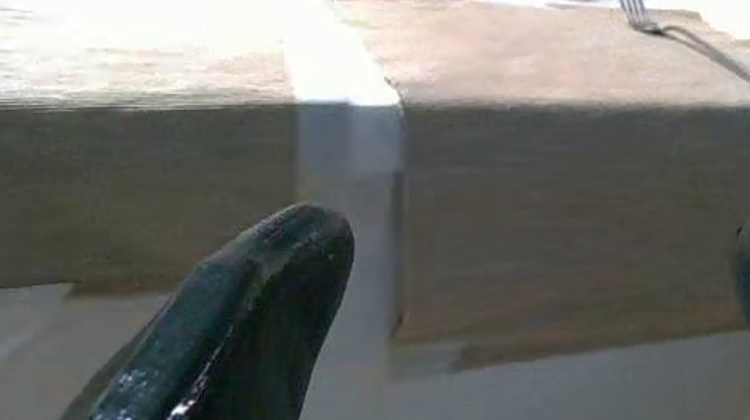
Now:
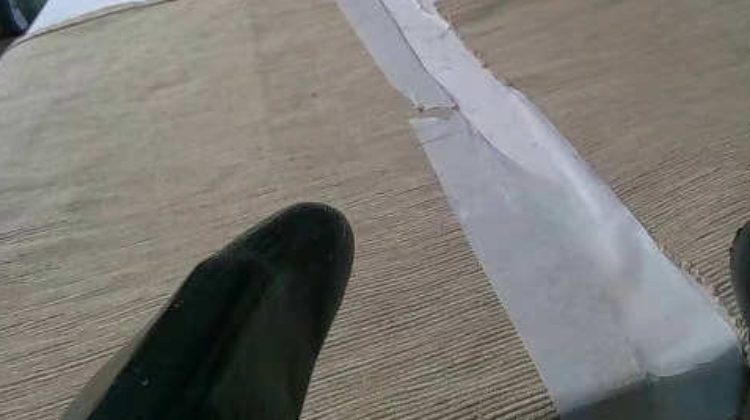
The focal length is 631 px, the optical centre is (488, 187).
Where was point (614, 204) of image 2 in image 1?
[371, 61]
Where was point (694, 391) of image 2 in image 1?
[372, 124]
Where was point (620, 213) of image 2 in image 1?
[371, 65]
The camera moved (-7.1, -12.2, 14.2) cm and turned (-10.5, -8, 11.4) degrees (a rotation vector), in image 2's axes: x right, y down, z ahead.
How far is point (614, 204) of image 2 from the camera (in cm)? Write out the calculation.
In image 1: (371, 61)
Lens distortion: small
Without the rotation = (371, 61) rotated by (10.5, 8, -11.4) degrees = (421, -43)
Shift in y = -43 - 204 = -247 px
Pixels from centre = -43 - 187 = -230 px
Depth = (focal length * move down - pixels from centre * move ahead) / shift = (631 * (-12.2) - (-230) * 14.2) / (-247) = (-7698.2 - (-3266)) / (-247) = -4432.2 / (-247) = 17.9 cm
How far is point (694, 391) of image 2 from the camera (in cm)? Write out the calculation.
In image 1: (372, 124)
Lens distortion: small
Without the rotation = (372, 124) rotated by (10.5, 8, -11.4) degrees = (437, 23)
Shift in y = 23 - 391 = -368 px
Pixels from centre = 23 - 187 = -164 px
Depth = (focal length * move down - pixels from centre * move ahead) / shift = (631 * (-12.2) - (-164) * 14.2) / (-368) = (-7698.2 - (-2328.8)) / (-368) = -5369.4 / (-368) = 14.6 cm
